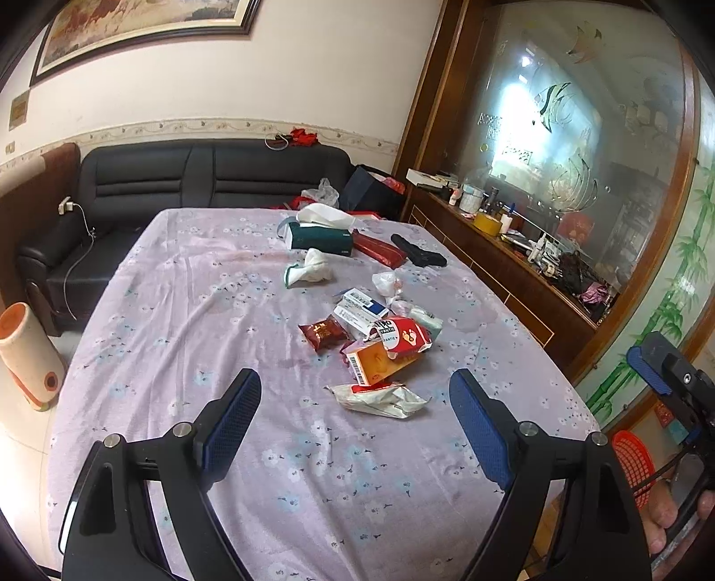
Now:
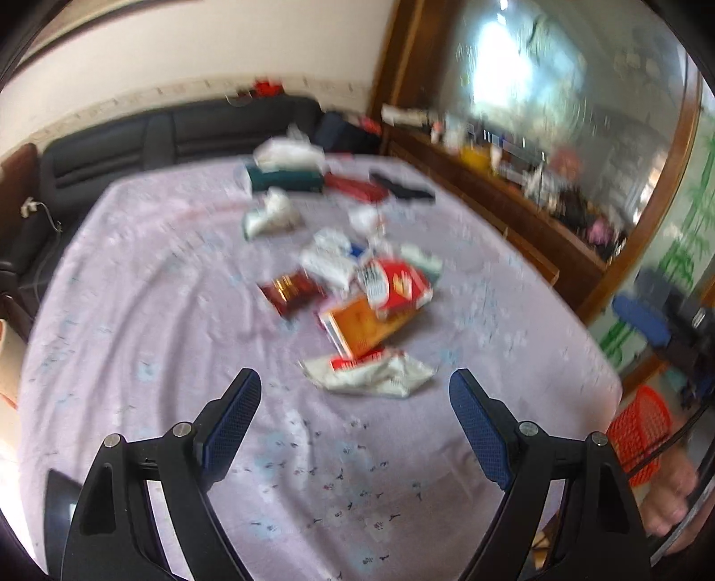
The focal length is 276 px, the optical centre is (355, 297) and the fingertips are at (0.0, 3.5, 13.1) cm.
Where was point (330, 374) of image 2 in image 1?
[350, 395]
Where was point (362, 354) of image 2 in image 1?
[375, 383]
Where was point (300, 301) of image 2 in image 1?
[330, 343]
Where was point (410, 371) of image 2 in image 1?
[409, 400]
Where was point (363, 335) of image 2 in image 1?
[377, 370]
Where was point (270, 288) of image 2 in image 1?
[307, 327]
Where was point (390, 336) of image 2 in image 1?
[397, 373]
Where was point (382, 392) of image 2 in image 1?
[387, 413]
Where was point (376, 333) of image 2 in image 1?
[387, 370]
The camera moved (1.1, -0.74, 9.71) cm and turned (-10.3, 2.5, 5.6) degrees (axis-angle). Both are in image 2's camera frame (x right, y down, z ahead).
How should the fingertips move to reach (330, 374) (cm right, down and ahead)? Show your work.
In image 1: (350, 395)
Lens distortion: too large to triangulate
Estimated depth ≈ 23.8 cm
Right of the camera ≈ -2.2 cm
Down from the camera ≈ 6.8 cm
Offset = (right, down, depth) − fingertips = (-2.2, 6.8, 23.8) − (0.0, 3.5, 13.1) = (-2.2, 3.3, 10.7) cm
If I closed now, would that point be between the fingertips? no
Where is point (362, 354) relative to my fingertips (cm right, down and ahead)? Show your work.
In image 1: (375, 383)
Lens distortion: too large to triangulate
Estimated depth ≈ 26.1 cm
Right of the camera = (x − centre x) × depth ÷ focal length = (362 − 355) × 26.1 ÷ 276 = 0.7 cm
Down from the camera = (y − centre y) × depth ÷ focal length = (354 − 297) × 26.1 ÷ 276 = 5.4 cm
Offset = (right, down, depth) − fingertips = (0.7, 5.4, 26.1) − (0.0, 3.5, 13.1) = (0.7, 1.9, 13.0) cm
If I closed now, would that point be between the fingertips? no
